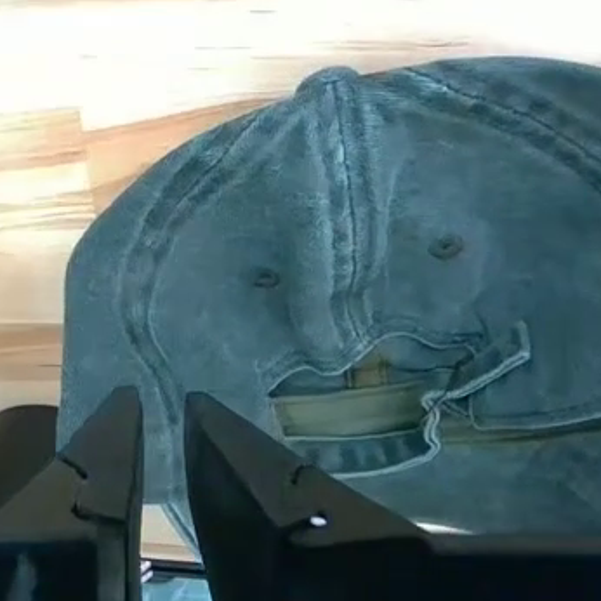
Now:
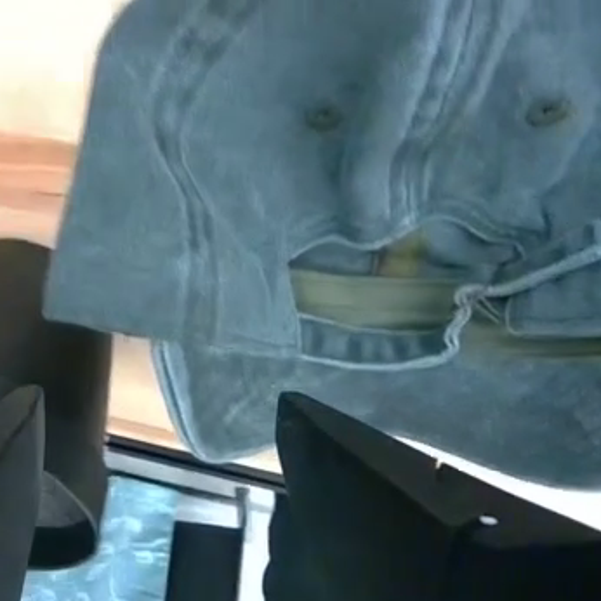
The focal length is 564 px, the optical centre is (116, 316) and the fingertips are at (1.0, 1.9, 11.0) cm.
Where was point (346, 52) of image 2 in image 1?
[268, 231]
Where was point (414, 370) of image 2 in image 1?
[408, 468]
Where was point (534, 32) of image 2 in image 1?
[409, 197]
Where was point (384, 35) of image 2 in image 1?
[291, 224]
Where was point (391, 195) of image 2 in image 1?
[340, 330]
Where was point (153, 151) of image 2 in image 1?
[126, 345]
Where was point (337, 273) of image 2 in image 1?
[316, 392]
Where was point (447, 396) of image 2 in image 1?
[451, 481]
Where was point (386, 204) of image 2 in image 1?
[337, 338]
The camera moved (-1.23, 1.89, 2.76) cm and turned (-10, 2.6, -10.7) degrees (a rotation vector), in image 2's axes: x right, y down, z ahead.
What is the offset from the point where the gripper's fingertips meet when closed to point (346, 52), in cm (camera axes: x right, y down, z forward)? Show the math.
Same point in image 1: (268, 231)
Lens distortion: small
Without the rotation = (268, 231) rotated by (10, -2.6, 10.7) degrees = (269, 158)
Shift in y = 158 - 52 = 106 px
Pixels from centre = 158 - 316 = -158 px
Depth = (focal length × move down - pixels from centre × move ahead) / shift = (564 × 1.89 - (-158) × 2.76) / 106 = (1065.96 - (-436.08)) / 106 = 1502.04 / 106 = 14.2 cm
Right of the camera = (x - centre x) × depth / focal length = (346 - 116) × 14.2 / 564 = 5.8 cm
Down from the camera = (y - centre y) × depth / focal length = (52 - 316) × 14.2 / 564 = -6.6 cm
From the fingertips = (right, down, depth) - fingertips = (5.8, -6.6, 14.2) - (1.0, 1.9, 11.0) = (4.8, -8.5, 3.2) cm
Between the fingers? no
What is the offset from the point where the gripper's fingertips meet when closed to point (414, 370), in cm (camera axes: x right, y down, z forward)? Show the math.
Same point in image 1: (408, 468)
Lens distortion: small
Without the rotation = (408, 468) rotated by (10, -2.6, 10.7) degrees = (344, 410)
Shift in x = 344 - 414 = -70 px
Pixels from centre = 344 - 116 = 228 px
Depth = (focal length × move right - pixels from centre × move ahead) / shift = (564 × (-1.23) - 228 × 2.76) / (-70) = (-693.72 - 629.28) / (-70) = -1323 / (-70) = 18.9 cm
Right of the camera = (x - centre x) × depth / focal length = (414 - 116) × 18.9 / 564 = 10.0 cm
Down from the camera = (y - centre y) × depth / focal length = (370 - 316) × 18.9 / 564 = 1.8 cm
From the fingertips = (right, down, depth) - fingertips = (10.0, 1.8, 18.9) - (1.0, 1.9, 11.0) = (9.0, -0.1, 7.9) cm
Between the fingers? no
